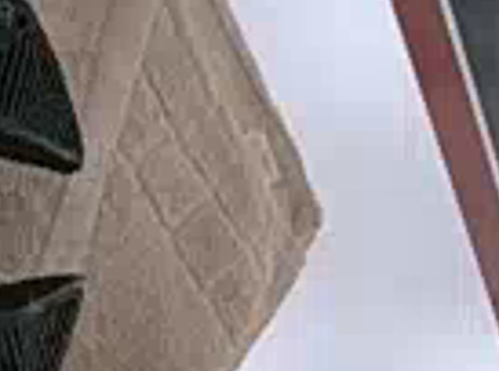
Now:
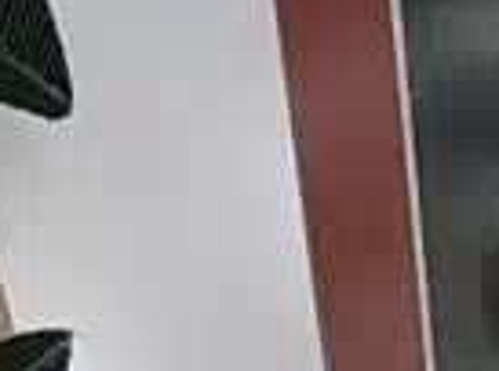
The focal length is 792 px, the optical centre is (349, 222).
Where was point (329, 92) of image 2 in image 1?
out of view
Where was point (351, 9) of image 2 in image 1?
out of view
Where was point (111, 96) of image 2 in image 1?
out of view
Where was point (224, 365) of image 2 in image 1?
out of view
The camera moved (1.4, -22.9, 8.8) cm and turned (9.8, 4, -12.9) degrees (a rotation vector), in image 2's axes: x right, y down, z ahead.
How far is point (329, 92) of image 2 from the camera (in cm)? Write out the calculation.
Same point in image 1: out of view, so can't triangulate
Depth: about 235.9 cm
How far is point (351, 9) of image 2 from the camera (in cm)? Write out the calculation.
Same point in image 1: out of view, so can't triangulate
Depth: about 251.5 cm
